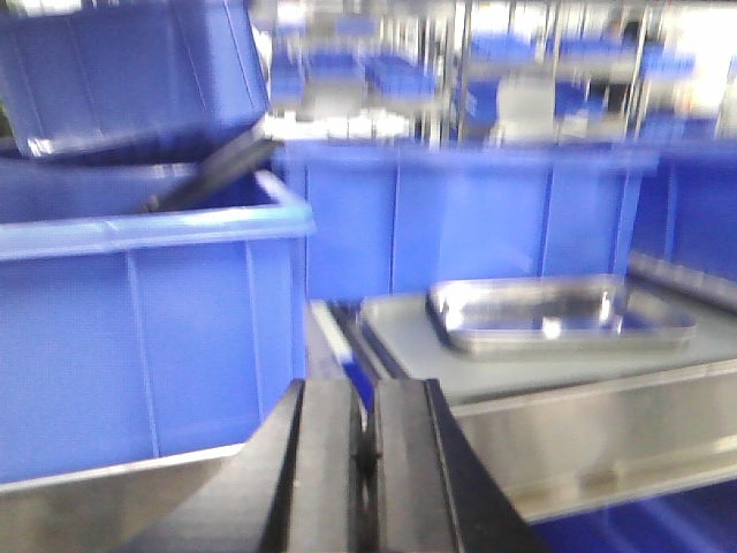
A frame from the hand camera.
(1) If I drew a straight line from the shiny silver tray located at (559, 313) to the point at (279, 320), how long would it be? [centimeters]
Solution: 37.5
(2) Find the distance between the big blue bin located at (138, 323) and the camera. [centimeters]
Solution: 35.2
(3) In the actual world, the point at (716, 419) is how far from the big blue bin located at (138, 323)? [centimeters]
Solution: 46.7
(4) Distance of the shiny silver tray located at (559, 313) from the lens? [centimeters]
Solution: 63.3
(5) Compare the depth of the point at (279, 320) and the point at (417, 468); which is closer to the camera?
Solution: point at (417, 468)
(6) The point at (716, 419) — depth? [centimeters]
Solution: 47.9
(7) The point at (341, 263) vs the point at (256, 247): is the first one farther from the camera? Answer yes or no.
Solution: yes
